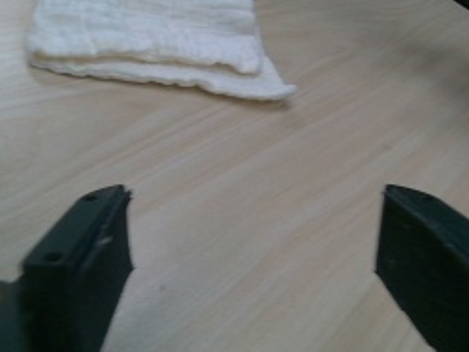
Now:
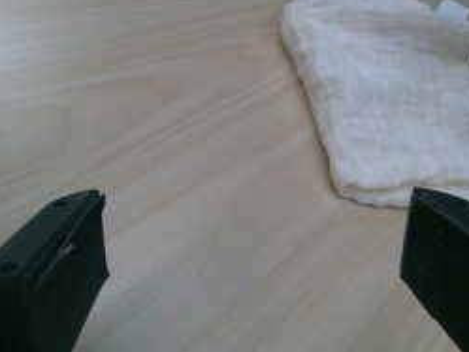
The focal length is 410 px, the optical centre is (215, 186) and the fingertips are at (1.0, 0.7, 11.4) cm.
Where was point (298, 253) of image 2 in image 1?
[265, 264]
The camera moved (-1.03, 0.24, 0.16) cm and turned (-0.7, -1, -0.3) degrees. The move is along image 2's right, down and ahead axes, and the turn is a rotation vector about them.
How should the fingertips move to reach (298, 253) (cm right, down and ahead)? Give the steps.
Match in image 1: (265, 264)
Lens distortion: small
Corrected for the turn = (265, 264) rotated by (0.7, 1, 0.3) degrees = (272, 259)
Disparity in x = 272 − 298 = -26 px
Pixels from centre = 272 − 215 = 57 px
Depth = (focal length × move right − pixels from centre × move ahead) ÷ disparity = (410 × (-1.03) − 57 × 0.16) ÷ (-26) = (-422.3 − 9.12) ÷ (-26) = -431.42 ÷ (-26) = 16.6 cm
Right of the camera = (x − centre x) × depth ÷ focal length = (298 − 215) × 16.6 ÷ 410 = 3.4 cm
Down from the camera = (y − centre y) × depth ÷ focal length = (253 − 186) × 16.6 ÷ 410 = 2.7 cm
Offset = (right, down, depth) − fingertips = (3.4, 2.7, 16.6) − (1.0, 0.7, 11.4) = (2.4, 2.0, 5.2) cm
Between the fingers? no
